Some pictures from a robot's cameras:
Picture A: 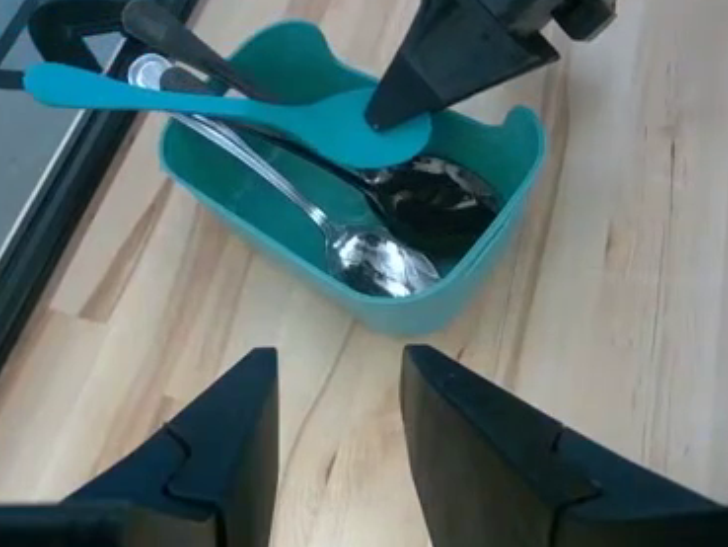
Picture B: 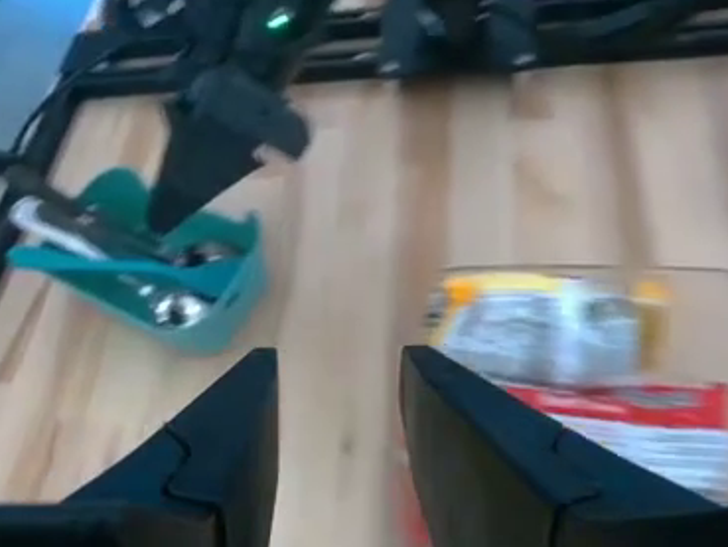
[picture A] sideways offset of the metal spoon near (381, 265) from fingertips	right by 0.028m
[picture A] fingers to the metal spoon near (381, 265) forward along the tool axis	0.157m
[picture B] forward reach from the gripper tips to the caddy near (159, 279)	0.321m
